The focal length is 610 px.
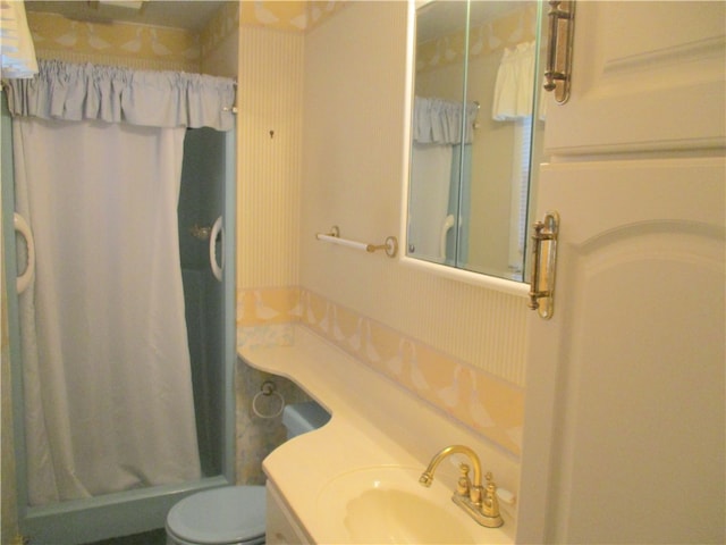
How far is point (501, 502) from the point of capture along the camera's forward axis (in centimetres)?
133

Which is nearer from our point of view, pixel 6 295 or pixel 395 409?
pixel 395 409

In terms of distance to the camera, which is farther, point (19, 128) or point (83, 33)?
point (83, 33)

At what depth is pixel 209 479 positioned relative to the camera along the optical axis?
8.53 feet

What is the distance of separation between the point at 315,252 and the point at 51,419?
1202mm

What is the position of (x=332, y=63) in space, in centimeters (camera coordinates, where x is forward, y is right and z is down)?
(215, -11, -74)

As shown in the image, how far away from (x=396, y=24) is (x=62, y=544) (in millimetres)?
2245

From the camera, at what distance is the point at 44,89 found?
2111 millimetres

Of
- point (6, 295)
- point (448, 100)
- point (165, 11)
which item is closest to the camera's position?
point (448, 100)

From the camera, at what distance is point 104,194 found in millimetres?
2334

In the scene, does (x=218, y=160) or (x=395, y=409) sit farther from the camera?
(x=218, y=160)

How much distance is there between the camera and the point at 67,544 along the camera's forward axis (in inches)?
92.6

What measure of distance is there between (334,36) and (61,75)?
0.96 meters

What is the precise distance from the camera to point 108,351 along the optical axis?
2404mm

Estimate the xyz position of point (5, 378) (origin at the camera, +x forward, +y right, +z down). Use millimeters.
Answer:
(2121, -1252, 371)

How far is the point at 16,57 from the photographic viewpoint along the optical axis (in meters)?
1.64

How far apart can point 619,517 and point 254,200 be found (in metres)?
1.98

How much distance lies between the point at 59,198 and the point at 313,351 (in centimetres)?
112

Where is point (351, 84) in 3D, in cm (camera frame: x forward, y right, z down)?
(202, -4, -63)

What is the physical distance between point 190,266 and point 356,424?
3.99 ft

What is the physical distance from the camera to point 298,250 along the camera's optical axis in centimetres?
253

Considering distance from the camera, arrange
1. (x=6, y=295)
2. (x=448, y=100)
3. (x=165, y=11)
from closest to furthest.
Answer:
(x=448, y=100) < (x=6, y=295) < (x=165, y=11)

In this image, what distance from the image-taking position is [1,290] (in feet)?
6.79
